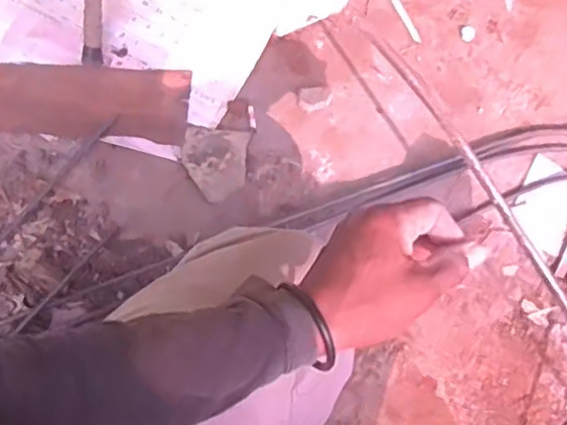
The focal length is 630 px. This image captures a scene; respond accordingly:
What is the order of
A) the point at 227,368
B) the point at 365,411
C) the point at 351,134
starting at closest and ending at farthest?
the point at 227,368 < the point at 365,411 < the point at 351,134

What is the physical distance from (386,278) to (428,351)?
43.3cm

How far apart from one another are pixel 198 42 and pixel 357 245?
0.551m

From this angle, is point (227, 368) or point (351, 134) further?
point (351, 134)

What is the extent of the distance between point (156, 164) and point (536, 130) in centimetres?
49.9

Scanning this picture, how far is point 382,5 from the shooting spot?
897 millimetres

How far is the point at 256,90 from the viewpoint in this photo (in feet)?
2.755

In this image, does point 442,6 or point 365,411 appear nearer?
point 365,411

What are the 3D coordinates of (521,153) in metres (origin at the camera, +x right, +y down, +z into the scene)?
(0.304, -0.079, 0.847)

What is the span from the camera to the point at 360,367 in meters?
0.763

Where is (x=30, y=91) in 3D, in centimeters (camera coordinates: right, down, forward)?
(-33.4, -16.0, 79.6)

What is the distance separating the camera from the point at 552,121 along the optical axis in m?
0.859

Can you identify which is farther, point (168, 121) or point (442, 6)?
point (442, 6)

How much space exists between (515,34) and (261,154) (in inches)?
15.55

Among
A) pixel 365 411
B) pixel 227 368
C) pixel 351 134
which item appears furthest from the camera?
pixel 351 134

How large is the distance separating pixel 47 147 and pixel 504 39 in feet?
2.086

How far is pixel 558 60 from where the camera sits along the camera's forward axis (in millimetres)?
888

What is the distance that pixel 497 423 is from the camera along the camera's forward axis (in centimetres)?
77.2

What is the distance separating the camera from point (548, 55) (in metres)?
0.891

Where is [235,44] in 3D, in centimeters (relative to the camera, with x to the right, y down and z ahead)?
(-6.8, -23.1, 84.9)

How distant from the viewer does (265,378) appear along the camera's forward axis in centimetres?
37.4

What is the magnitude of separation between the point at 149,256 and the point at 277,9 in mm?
379

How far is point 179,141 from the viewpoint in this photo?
81.1 centimetres
